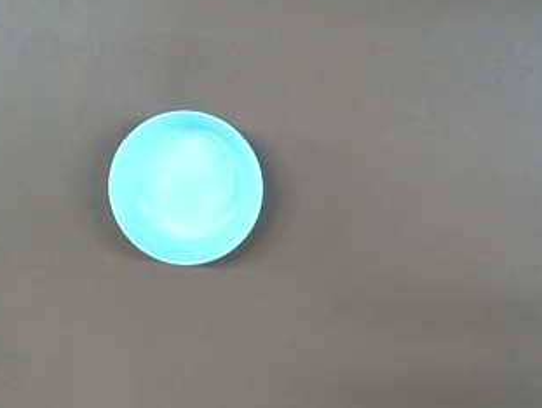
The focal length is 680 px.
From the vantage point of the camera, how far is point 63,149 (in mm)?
567

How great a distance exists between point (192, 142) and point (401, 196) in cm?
18.3

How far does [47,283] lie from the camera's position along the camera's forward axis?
0.579m

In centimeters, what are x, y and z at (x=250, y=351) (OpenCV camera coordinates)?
(-1.9, 13.2, 59.4)

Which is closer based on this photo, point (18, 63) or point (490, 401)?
point (18, 63)

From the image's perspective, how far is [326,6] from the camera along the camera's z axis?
1.853 feet

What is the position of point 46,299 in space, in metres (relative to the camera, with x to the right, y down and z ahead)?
(-0.197, 0.083, 0.580)

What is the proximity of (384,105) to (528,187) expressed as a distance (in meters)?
0.145

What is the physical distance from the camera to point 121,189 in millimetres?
549

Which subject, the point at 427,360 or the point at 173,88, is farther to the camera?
the point at 427,360

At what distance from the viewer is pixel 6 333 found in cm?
58.1

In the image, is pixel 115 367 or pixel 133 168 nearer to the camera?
pixel 133 168

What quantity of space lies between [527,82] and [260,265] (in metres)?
0.271

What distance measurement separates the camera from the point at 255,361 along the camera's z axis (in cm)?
59.6

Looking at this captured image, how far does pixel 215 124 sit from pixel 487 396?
348 mm

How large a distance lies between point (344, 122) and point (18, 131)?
27.1 centimetres

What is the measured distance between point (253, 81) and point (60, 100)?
160 millimetres

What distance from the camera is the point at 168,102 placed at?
0.567m

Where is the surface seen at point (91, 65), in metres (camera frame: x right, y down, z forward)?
(-0.146, -0.111, 0.561)

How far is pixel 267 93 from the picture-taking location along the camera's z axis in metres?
0.570

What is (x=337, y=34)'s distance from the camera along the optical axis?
22.35 inches
